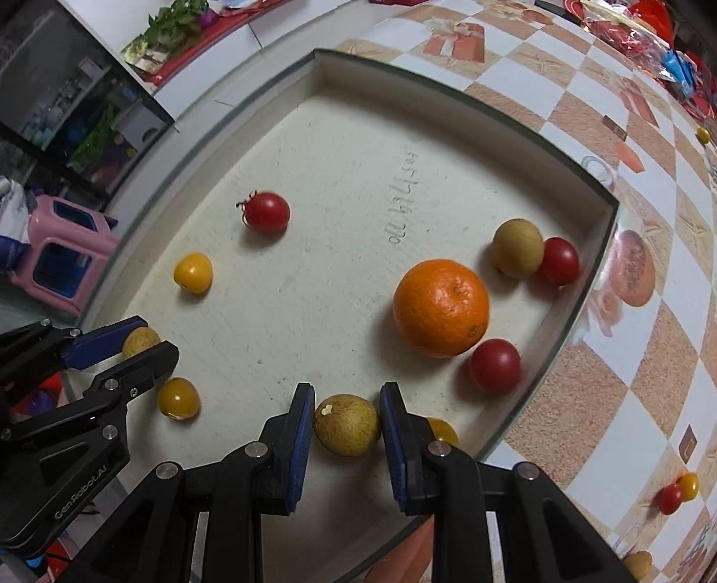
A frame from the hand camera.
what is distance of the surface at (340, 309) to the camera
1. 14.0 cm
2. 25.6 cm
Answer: 1
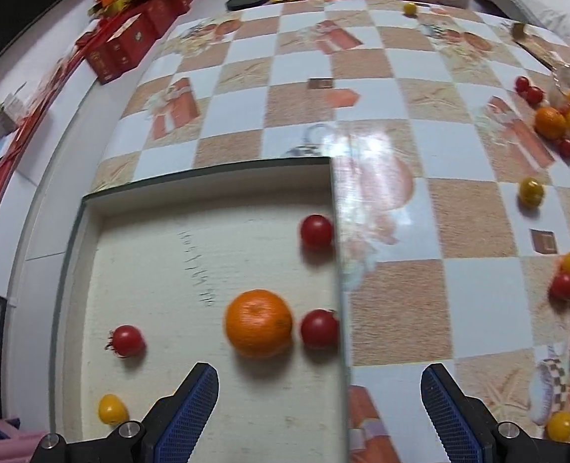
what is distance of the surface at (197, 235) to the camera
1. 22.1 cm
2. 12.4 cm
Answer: 1
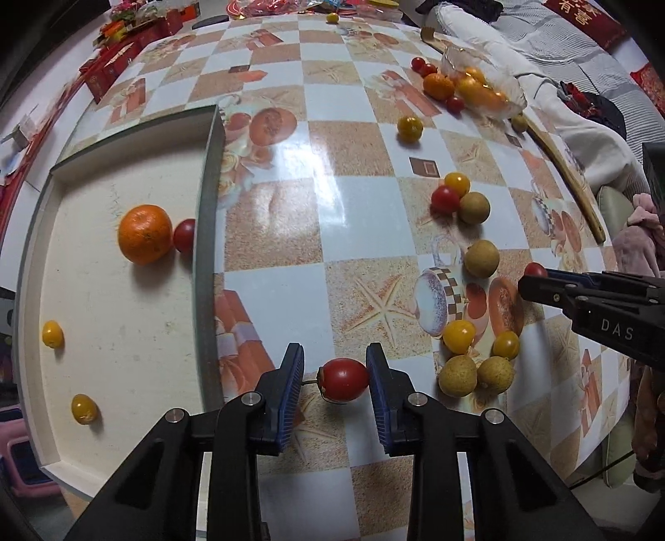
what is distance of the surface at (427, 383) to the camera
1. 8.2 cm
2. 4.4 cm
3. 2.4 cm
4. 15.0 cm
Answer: 4
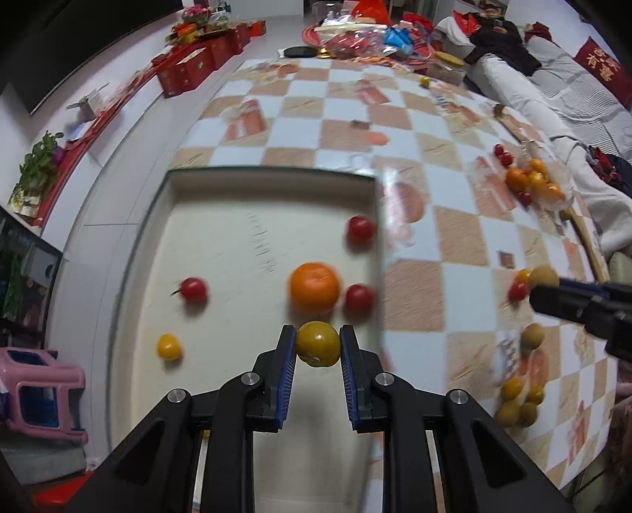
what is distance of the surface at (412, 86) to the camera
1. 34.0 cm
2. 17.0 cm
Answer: 1
